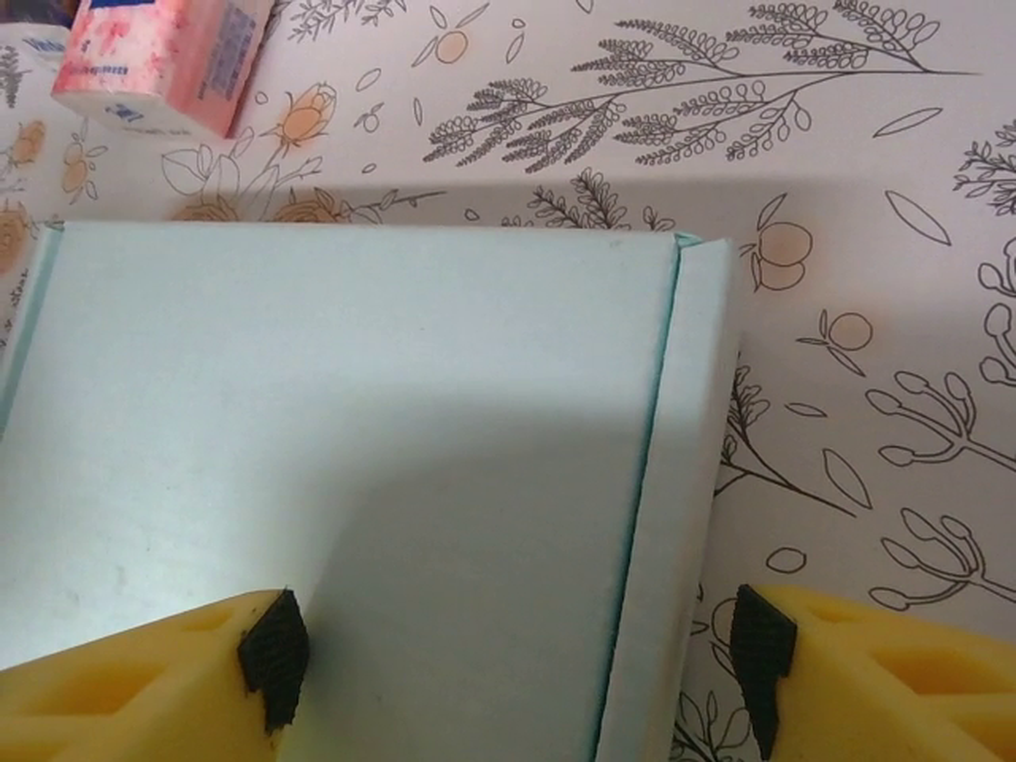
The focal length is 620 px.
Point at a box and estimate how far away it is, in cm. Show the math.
Position in the image: (153, 67)
Edge pixels: (61, 68), (251, 68)
Size in the image = 251 - 61 = 190 px
Actual size ≈ 5.4 cm
Distance = focal length * actual size / size in the image = 620 * 5.4 / 190 = 17.6 cm
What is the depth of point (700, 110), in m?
0.128
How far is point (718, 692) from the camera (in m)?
0.106
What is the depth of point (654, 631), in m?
0.076
